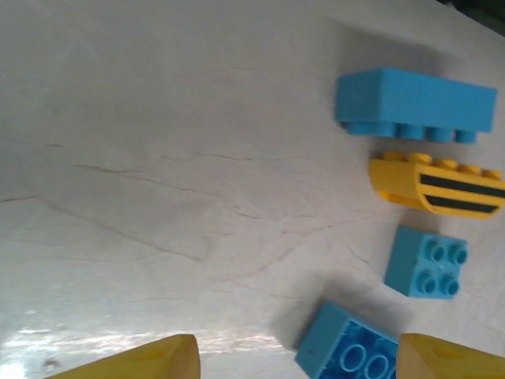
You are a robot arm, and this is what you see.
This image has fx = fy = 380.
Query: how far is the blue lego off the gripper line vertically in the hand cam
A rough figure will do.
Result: The up/down move of the end effector in its own frame that lines it up with the blue lego is 6 cm down.
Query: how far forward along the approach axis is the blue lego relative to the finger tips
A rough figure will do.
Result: Moving straight along its axis, the tool tip reaches the level of the blue lego after 6 cm.
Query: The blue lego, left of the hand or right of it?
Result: With the gripper as reference, the blue lego sits to the right.
